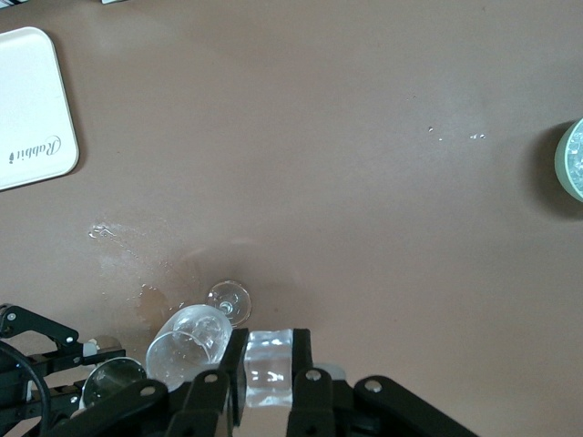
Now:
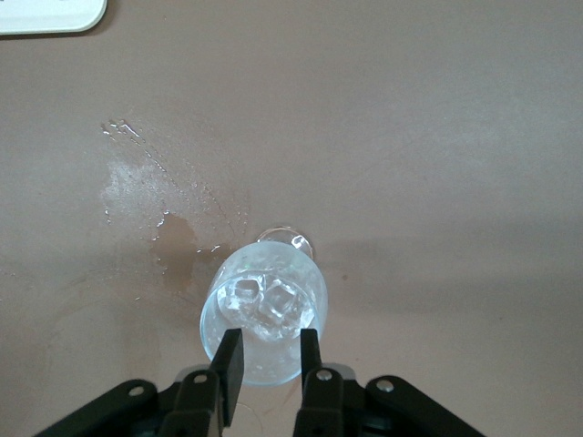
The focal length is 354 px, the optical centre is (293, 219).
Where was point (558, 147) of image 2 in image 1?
[408, 189]
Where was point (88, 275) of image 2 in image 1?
[98, 339]
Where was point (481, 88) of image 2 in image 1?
[344, 159]
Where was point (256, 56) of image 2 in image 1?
[184, 167]
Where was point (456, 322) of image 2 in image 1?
[363, 328]
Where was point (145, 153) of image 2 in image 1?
[121, 247]
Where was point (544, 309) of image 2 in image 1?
[425, 307]
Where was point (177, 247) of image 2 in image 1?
[155, 308]
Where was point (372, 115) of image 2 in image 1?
[271, 192]
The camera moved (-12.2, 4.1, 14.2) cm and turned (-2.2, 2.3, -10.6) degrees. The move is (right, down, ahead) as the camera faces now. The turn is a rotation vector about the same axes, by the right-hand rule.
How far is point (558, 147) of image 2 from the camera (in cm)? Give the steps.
Match in image 1: (408, 189)
Lens distortion: small
With the camera's turn undone = (408, 189) rotated by (2.2, -2.3, 10.6) degrees = (398, 196)
Disparity in x = 398 - 558 = -160 px
Pixels from centre = 398 - 293 = 105 px
Depth = (focal length * move right - pixels from centre * move ahead) / disparity = (354 * (-12.2) - 105 * 14.2) / (-160) = (-4318.8 - 1491) / (-160) = -5809.8 / (-160) = 36.3 cm
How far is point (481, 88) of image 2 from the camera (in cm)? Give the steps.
Match in image 1: (344, 159)
Lens distortion: small
With the camera's turn undone = (344, 159) rotated by (2.2, -2.3, 10.6) degrees = (341, 155)
Disparity in x = 341 - 481 = -140 px
Pixels from centre = 341 - 293 = 48 px
Depth = (focal length * move right - pixels from centre * move ahead) / disparity = (354 * (-12.2) - 48 * 14.2) / (-140) = (-4318.8 - 681.6) / (-140) = -5000.4 / (-140) = 35.7 cm
